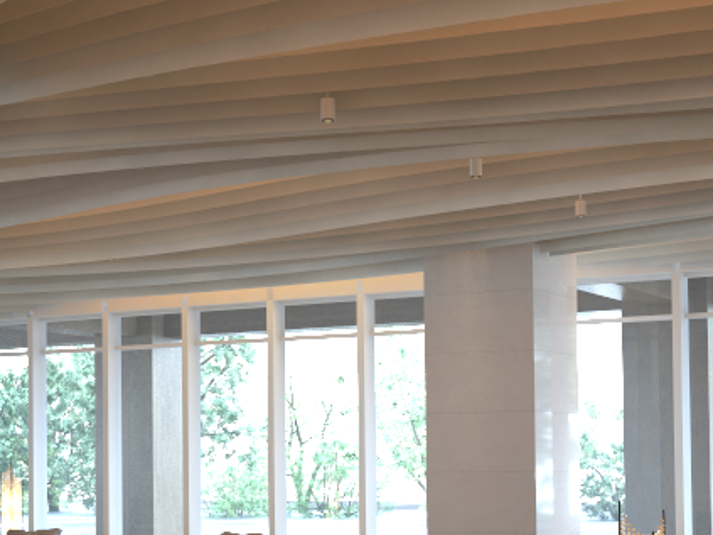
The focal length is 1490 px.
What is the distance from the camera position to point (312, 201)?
44.0 feet

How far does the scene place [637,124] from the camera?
9.79 m

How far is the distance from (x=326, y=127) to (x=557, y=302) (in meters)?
6.85

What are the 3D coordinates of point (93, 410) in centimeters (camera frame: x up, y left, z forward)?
(-206, 377, 2135)

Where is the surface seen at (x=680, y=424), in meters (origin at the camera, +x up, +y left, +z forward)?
(-1.79, -3.69, 16.92)

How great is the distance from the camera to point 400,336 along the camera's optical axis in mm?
19049

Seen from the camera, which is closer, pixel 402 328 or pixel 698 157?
pixel 698 157

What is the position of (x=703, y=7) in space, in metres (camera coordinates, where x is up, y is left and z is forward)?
(1.42, -1.91, 8.40)

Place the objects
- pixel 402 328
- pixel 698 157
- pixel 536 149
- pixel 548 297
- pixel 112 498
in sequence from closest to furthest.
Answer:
pixel 536 149 < pixel 698 157 < pixel 548 297 < pixel 402 328 < pixel 112 498

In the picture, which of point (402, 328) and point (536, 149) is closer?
point (536, 149)

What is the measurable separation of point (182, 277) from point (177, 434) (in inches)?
142

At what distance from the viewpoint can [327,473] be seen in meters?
19.4

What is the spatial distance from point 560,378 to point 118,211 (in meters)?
4.93

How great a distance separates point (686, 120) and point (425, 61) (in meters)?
1.90

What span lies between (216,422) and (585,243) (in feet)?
23.3

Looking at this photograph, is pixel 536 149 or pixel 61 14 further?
pixel 536 149

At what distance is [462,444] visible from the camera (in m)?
15.5

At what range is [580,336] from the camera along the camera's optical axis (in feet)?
58.6

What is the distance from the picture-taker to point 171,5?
789 cm

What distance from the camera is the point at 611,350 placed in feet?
57.9

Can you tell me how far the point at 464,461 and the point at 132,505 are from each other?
6.97 meters

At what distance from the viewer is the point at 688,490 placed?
17.0 metres

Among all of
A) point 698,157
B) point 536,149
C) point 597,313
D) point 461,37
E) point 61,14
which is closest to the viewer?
point 61,14
